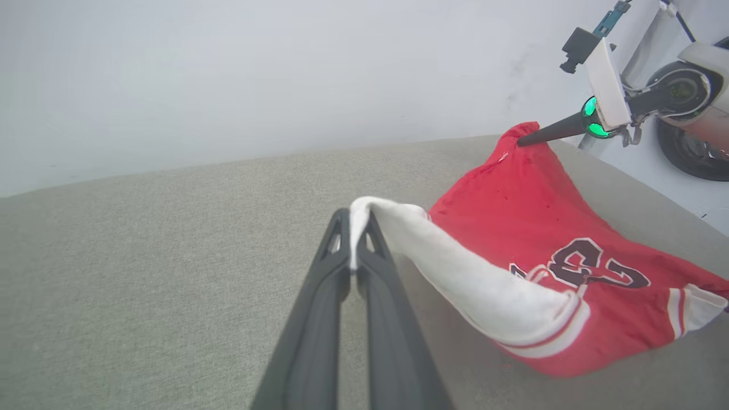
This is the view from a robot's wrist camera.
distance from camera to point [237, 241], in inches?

Point [237, 241] lies at roughly 11.5 in from the camera.

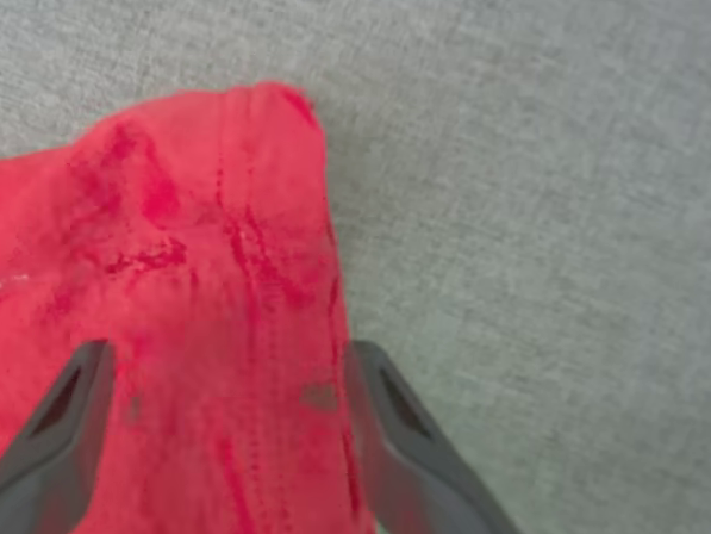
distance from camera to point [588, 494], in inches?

Point [588, 494] lies at roughly 5.4 in from the camera.

